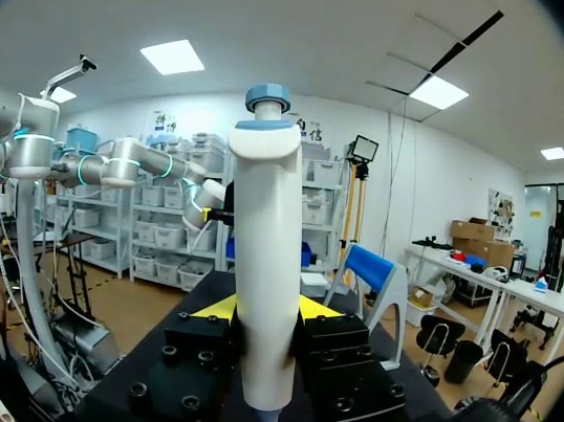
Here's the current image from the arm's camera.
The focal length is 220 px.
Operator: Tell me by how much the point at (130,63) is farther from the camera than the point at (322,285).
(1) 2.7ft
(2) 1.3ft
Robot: 1
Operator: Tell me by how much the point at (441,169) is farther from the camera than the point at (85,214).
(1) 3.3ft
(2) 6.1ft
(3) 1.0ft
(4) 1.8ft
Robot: 4
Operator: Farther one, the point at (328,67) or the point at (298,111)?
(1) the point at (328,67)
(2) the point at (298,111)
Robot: 2
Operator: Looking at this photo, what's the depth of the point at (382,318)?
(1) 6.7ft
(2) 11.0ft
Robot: 1
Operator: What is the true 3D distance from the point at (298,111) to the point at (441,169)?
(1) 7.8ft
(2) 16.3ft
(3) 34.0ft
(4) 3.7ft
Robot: 1
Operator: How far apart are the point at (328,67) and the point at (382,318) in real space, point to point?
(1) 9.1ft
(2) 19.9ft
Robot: 1
